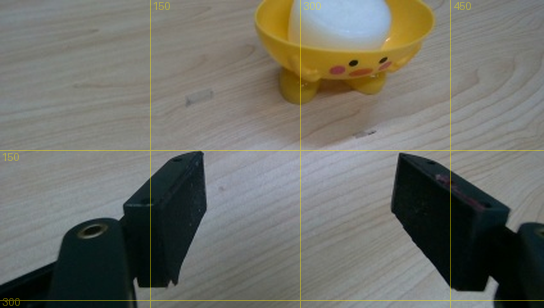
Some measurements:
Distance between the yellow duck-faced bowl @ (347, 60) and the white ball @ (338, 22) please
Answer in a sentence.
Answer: The distance of the yellow duck-faced bowl @ (347, 60) from the white ball @ (338, 22) is about 23 mm.
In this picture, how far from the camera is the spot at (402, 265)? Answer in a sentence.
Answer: Measured from the camera, the spot at (402, 265) is 163 mm away.
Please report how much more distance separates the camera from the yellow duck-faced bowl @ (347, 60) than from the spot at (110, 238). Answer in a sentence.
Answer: Relative to the camera, the yellow duck-faced bowl @ (347, 60) is deeper than the spot at (110, 238) by 108 mm.
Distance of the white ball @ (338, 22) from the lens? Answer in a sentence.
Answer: From where the picture was taken, the white ball @ (338, 22) is about 166 mm away.
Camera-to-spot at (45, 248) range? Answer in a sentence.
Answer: The camera is separated from the spot at (45, 248) by 148 mm.
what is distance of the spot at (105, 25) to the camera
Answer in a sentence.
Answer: The spot at (105, 25) lies at roughly 234 mm from the camera.
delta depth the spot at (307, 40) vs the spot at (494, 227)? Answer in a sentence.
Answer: The additional distance from the camera to the spot at (307, 40), beyond the spot at (494, 227), is 108 mm.
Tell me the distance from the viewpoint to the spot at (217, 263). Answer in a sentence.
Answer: Relative to the camera, the spot at (217, 263) sits at a depth of 153 mm.
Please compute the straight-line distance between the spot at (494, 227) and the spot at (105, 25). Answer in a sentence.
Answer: The distance of the spot at (494, 227) from the spot at (105, 25) is about 286 mm.
